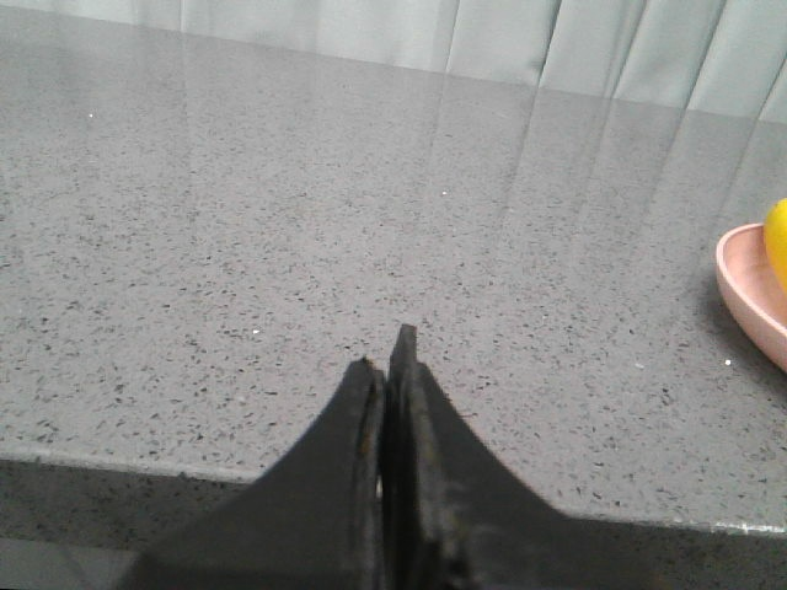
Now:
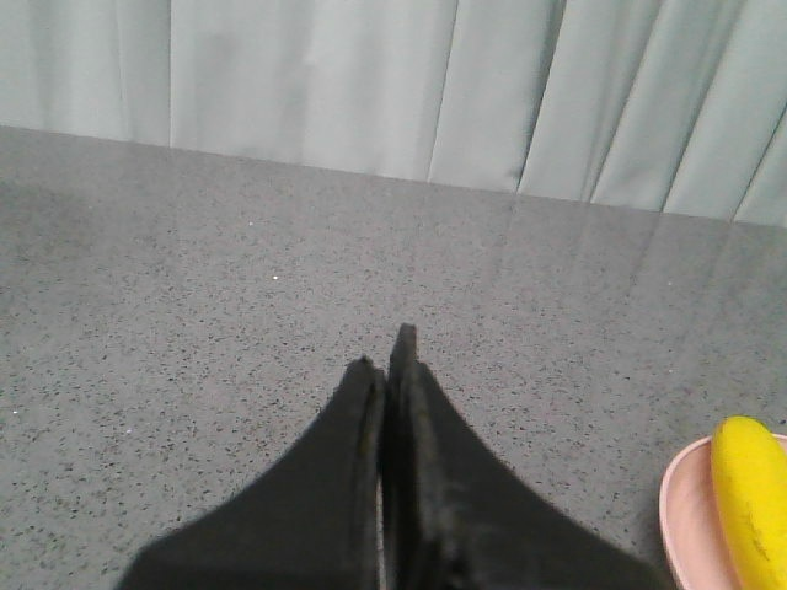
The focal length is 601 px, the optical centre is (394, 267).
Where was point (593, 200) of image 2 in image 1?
[616, 96]
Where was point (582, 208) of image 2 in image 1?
[604, 105]
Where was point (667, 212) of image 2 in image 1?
[691, 108]
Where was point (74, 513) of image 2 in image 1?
[95, 248]
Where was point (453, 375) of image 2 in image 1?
[485, 191]
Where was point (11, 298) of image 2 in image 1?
[23, 110]
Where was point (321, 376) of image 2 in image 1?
[349, 182]
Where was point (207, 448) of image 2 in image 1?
[234, 217]
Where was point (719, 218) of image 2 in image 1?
[745, 115]
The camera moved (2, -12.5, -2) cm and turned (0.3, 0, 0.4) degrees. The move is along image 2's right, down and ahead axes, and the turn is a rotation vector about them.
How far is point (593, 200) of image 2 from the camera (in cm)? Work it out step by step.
Same point in image 1: (616, 96)
Lens distortion: small
Without the rotation = (616, 96) rotated by (-0.3, 0, -0.4) degrees = (614, 98)
Parallax in y = 98 - 200 = -102 px
Pixels from centre = 98 - 267 = -169 px
Depth = (focal length × move down - pixels from centre × move ahead) / parallax = (601 × (-12.5) - (-169) × (-2)) / (-102) = (-7512.5 - 338) / (-102) = -7850.5 / (-102) = 77.0 cm
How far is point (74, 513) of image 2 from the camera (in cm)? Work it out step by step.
Same point in image 1: (95, 248)
Lens distortion: small
Without the rotation = (95, 248) rotated by (-0.3, 0, -0.4) degrees = (95, 253)
Parallax in y = 253 - 513 = -260 px
Pixels from centre = 253 - 267 = -14 px
Depth = (focal length × move down - pixels from centre × move ahead) / parallax = (601 × (-12.5) - (-14) × (-2)) / (-260) = (-7512.5 - 28) / (-260) = -7540.5 / (-260) = 29.0 cm
